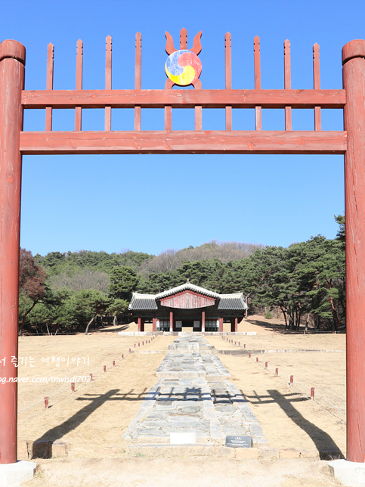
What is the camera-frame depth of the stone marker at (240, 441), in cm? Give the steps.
Edges: (225, 441), (252, 441)
Real size parallel to the image plane ≈ 37.6 cm
Size in pixels = 252 - 225 = 27 px
Focal length ≈ 460 px
Depth = focal length · real size / size in pixels = 460 · 37.6 / 27 = 640.6 cm
